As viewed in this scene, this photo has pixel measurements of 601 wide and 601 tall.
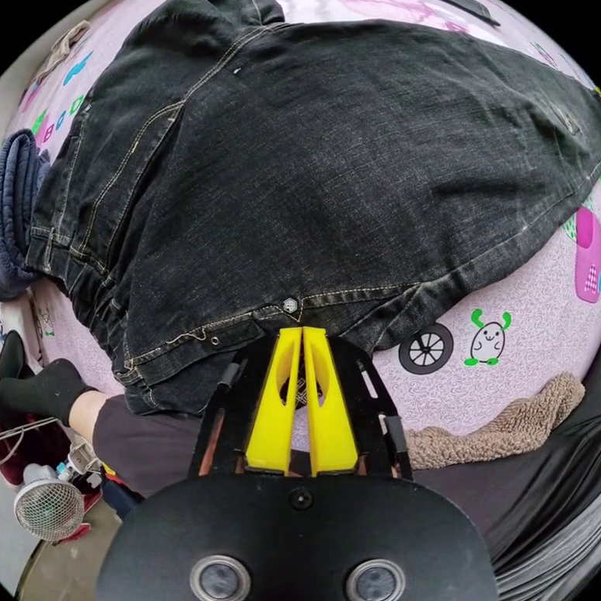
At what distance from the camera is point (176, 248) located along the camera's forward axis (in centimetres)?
13.7

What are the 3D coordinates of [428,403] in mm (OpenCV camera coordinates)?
(118, 90, 165)

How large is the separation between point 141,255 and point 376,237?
6.27 inches

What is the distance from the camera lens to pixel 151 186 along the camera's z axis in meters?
0.142

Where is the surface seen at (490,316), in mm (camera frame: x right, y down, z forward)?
(159, 7, 143)

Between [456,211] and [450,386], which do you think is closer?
[456,211]

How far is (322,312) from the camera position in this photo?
0.476 ft

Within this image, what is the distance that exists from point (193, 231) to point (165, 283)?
0.041 m

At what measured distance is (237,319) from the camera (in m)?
0.151

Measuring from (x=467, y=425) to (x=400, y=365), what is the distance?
12.1 cm

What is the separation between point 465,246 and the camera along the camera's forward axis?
0.122m

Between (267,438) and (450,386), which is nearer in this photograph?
(267,438)

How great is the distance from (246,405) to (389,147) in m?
0.168

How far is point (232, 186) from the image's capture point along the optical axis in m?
0.133

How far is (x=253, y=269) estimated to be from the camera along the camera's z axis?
0.476 feet

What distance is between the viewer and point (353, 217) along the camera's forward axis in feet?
0.430

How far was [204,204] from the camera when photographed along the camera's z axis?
0.134 m

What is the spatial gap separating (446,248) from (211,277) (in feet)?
0.524

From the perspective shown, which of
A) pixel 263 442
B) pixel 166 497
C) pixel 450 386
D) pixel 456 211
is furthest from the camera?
pixel 450 386

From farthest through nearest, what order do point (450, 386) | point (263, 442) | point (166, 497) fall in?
point (450, 386) → point (263, 442) → point (166, 497)

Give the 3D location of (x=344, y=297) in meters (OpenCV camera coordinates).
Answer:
(0.028, -0.002, 0.140)

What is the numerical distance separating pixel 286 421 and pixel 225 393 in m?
0.027

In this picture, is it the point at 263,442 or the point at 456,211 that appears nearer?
the point at 263,442
